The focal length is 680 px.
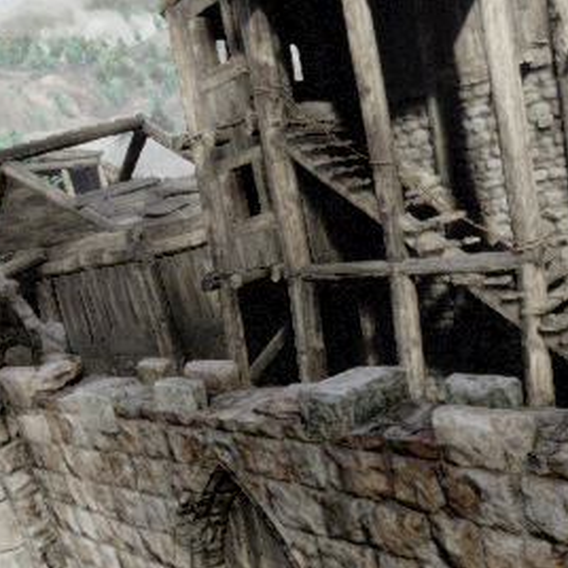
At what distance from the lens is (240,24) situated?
12.8 metres

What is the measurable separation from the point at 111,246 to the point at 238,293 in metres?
4.94

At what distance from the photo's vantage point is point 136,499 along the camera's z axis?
6.99 metres

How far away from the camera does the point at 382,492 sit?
4.63 metres

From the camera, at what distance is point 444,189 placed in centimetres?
1286

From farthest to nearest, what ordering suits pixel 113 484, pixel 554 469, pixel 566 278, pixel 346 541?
1. pixel 566 278
2. pixel 113 484
3. pixel 346 541
4. pixel 554 469

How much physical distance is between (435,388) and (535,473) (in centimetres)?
1050

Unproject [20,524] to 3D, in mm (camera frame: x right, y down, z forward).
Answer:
(-3290, 3069, 8590)

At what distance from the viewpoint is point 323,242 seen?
13515 millimetres

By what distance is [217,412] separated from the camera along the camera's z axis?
5901 mm

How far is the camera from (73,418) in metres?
7.51

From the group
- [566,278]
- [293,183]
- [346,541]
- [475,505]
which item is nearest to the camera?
[475,505]

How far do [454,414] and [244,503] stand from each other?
2.86 metres

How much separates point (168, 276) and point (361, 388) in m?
13.9

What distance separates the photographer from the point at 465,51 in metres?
12.3

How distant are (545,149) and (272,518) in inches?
346

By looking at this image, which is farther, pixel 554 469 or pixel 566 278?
pixel 566 278

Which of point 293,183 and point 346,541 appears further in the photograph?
point 293,183

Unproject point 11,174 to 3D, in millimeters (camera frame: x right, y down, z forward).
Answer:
(-7375, -2831, 20080)

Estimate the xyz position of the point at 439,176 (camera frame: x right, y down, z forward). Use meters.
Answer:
(2.99, -1.95, 12.93)

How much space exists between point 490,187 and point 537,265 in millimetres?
3005

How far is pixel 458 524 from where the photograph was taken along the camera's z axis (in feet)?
13.8
